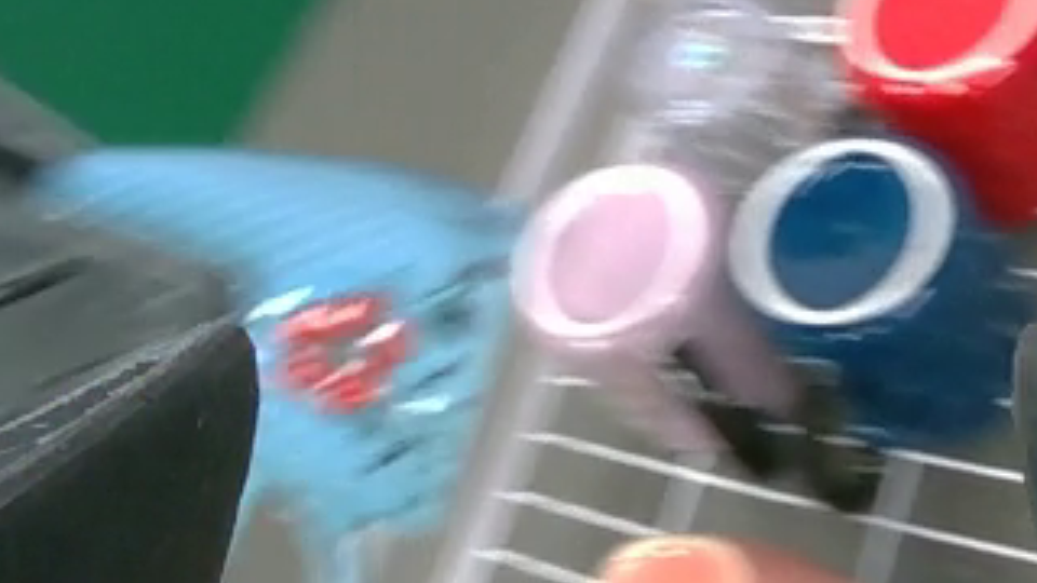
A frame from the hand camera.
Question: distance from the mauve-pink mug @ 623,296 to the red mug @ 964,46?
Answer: ~14.7 cm

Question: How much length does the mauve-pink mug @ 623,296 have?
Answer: ~11.4 cm

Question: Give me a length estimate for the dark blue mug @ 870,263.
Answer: ~12.0 cm

